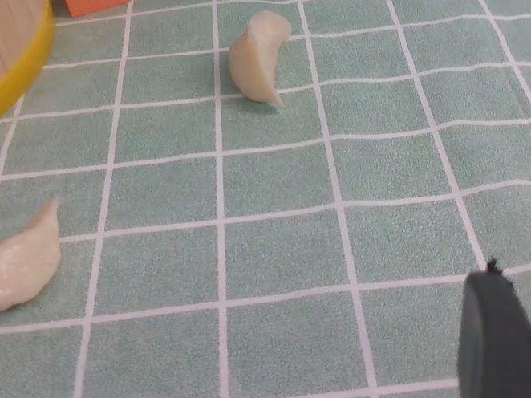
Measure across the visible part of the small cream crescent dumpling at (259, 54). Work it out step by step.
Physical size ≈ 4.5 cm
Edge pixels: (254, 101), (264, 11)
Size in the image = √((264 − 254)² + (101 − 11)²) = 91 px
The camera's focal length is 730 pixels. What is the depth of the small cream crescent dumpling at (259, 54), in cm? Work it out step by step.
Distance = focal length × physical size / size in the image = 730 × 4.5 / 91 = 36.1 cm
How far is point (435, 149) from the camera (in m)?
0.311
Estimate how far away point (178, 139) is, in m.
0.330
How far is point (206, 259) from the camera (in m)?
0.279
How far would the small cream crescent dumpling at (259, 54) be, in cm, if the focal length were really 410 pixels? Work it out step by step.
Distance = focal length × physical size / size in the image = 410 × 4.5 / 91 = 20.3 cm
